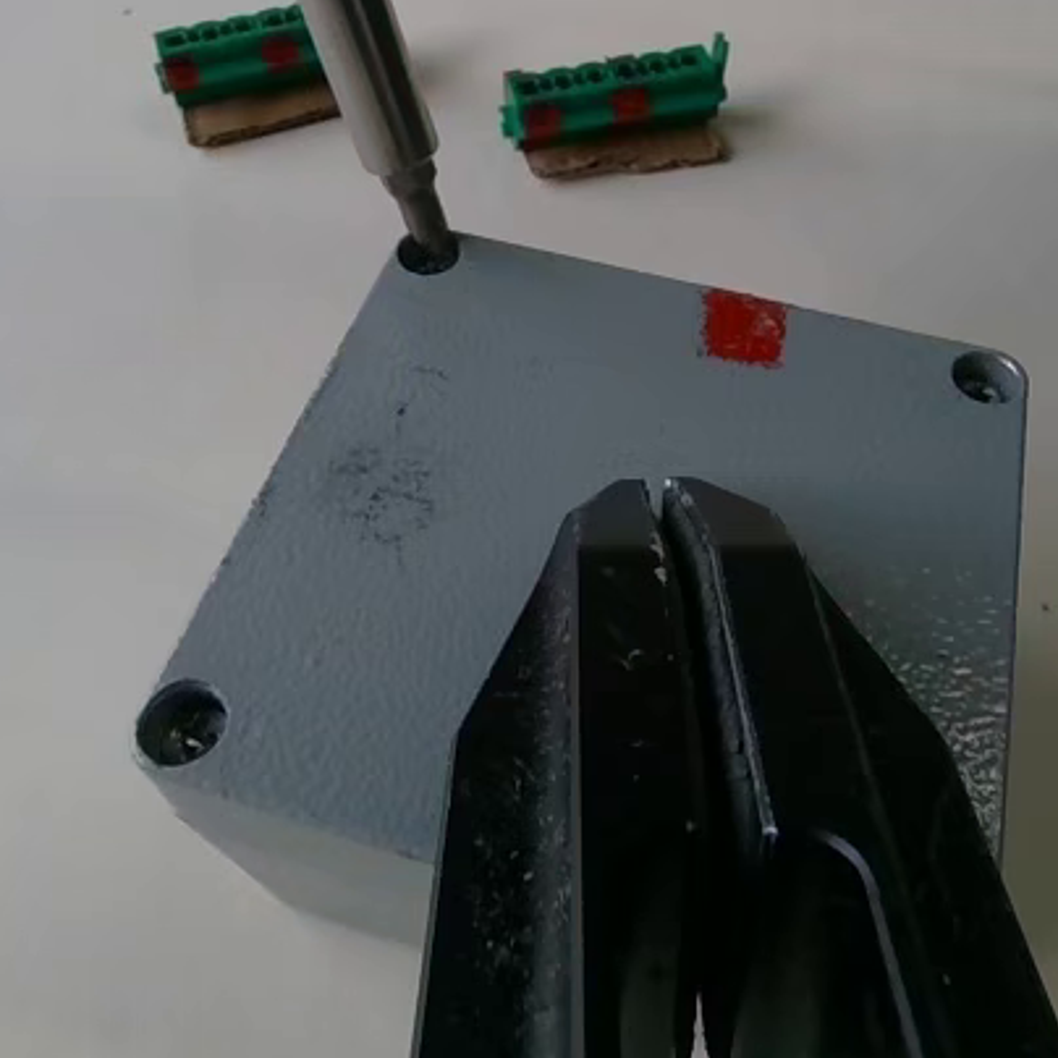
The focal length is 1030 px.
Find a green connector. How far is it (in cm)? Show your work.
Position in the image: (656, 87)
Opposite edges: (501, 114), (723, 75)
Span in the image = sqrt((723 - 501)^2 + (114 - 75)^2) = 225 px
True span ≈ 4.6 cm
Distance = focal length * true span / span in the image = 1030 * 4.6 / 225 = 21.1 cm
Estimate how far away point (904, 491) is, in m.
0.11
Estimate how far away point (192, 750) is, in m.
0.09
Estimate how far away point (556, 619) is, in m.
0.08
